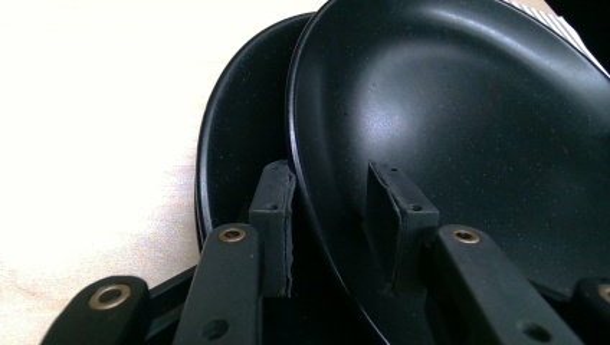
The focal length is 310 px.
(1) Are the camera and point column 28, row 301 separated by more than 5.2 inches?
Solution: no
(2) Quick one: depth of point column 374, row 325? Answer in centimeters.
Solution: Roughly 8.6 centimeters.
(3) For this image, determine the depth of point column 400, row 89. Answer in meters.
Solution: Around 0.163 meters.
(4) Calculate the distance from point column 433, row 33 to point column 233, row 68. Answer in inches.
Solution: Roughly 5.1 inches in a straight line.
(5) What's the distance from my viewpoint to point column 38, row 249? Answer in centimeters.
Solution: I'd estimate 9.8 centimeters.
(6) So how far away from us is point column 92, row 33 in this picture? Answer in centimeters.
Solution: That's 14.5 centimeters.
